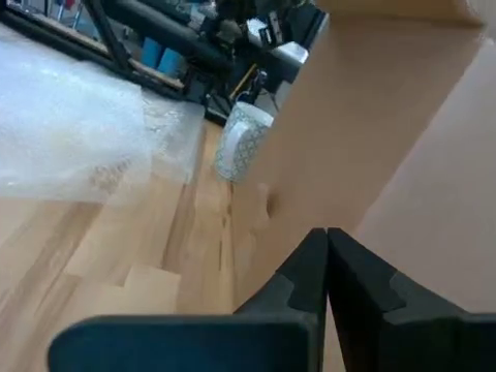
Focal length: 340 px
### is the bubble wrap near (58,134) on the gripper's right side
nope

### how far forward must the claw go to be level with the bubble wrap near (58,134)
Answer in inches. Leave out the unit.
11.5

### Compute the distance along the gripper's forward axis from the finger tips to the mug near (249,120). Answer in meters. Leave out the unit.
0.378

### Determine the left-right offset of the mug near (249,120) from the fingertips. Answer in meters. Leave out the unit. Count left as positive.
0.078

